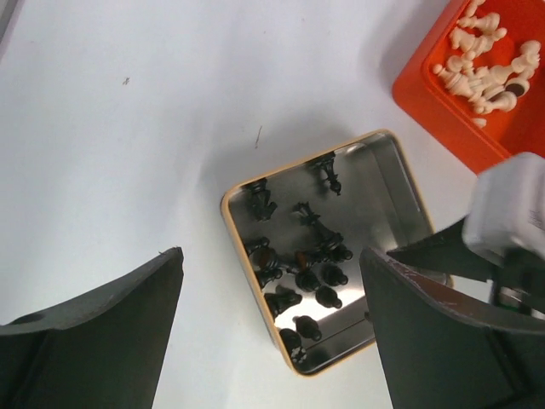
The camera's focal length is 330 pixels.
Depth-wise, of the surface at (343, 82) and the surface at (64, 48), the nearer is the surface at (64, 48).
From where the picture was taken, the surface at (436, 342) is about 0.078 metres away.
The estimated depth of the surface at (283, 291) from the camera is 0.337 metres.
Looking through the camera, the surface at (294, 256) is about 0.343 metres away.
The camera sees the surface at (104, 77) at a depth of 0.315 metres.
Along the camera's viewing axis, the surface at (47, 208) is 0.298 metres out.
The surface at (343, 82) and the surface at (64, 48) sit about 0.282 metres from each other.
